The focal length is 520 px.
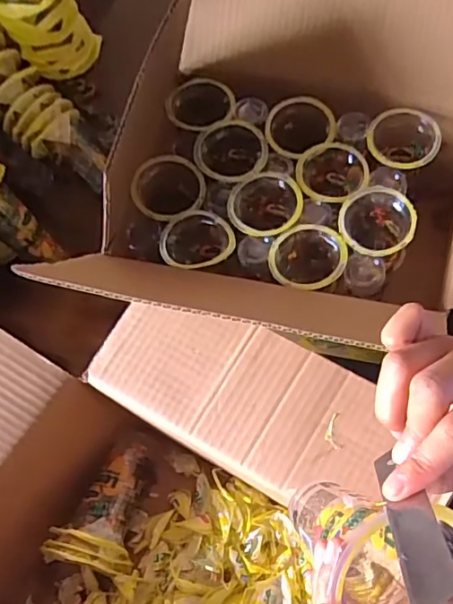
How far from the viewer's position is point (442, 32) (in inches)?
22.13

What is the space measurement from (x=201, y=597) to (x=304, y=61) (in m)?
0.55

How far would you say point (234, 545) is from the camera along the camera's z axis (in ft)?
1.55

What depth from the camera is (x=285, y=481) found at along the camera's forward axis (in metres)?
0.39

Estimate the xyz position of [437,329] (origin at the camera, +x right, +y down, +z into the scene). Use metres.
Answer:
(0.188, 0.026, 0.439)

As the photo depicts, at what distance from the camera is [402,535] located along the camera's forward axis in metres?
0.17

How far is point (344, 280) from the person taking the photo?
0.50 meters

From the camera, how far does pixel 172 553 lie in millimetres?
493

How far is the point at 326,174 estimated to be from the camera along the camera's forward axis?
1.945ft

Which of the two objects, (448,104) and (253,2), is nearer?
(448,104)

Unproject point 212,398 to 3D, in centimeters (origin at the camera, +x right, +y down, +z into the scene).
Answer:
(-0.9, 8.7, 44.6)

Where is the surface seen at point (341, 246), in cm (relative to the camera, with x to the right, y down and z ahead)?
(11.3, -4.5, 50.6)

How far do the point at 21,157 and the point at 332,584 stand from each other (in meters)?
0.69

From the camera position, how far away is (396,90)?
1.910ft

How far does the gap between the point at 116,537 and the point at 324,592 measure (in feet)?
1.15

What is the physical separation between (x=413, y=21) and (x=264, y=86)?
0.16 metres

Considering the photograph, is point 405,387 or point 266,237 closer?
point 405,387

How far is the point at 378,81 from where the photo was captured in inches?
23.12

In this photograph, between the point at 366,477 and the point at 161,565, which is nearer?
the point at 366,477

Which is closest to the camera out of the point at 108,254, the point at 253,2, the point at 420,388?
the point at 420,388

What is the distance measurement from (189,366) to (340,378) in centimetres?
13.3

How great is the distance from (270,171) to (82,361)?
0.31m

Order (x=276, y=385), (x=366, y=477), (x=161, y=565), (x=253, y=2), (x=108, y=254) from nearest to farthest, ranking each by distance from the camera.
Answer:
(x=366, y=477) → (x=276, y=385) → (x=161, y=565) → (x=108, y=254) → (x=253, y=2)
